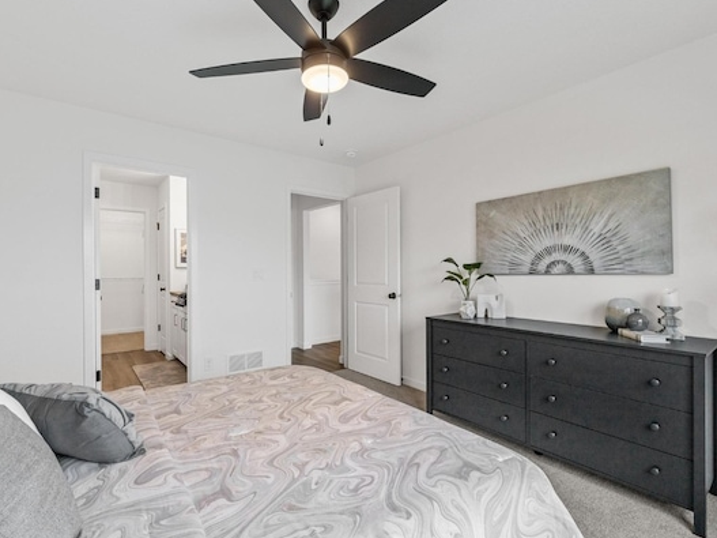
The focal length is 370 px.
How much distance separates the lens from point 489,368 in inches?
102

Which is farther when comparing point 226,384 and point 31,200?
point 31,200

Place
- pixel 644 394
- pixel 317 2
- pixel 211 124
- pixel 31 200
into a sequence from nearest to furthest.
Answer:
1. pixel 317 2
2. pixel 644 394
3. pixel 31 200
4. pixel 211 124

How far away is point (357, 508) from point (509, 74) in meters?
2.61

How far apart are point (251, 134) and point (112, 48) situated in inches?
55.2

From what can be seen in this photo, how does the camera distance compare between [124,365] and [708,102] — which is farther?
[124,365]

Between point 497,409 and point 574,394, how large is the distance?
52 cm

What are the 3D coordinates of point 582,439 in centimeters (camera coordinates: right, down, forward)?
(126, 97, 216)

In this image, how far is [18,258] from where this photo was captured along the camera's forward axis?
2.48m

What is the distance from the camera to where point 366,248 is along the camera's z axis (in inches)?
162

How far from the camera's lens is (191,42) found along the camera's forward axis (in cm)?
201

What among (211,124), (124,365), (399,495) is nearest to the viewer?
(399,495)

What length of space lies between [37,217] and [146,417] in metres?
2.09

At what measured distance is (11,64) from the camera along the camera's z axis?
215 centimetres

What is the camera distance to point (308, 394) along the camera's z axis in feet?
5.87

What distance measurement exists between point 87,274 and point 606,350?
3.55m

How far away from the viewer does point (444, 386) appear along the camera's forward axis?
286 cm

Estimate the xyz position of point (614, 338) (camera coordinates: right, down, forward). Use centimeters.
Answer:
(143, 39, 216)

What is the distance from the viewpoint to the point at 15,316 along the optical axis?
8.09 ft

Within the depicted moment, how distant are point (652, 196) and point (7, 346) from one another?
4.37 m

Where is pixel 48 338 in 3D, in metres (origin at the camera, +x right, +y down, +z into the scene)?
(-2.33, 0.52, 2.59)

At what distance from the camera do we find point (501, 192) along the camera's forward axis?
308 cm

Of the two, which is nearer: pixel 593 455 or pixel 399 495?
pixel 399 495
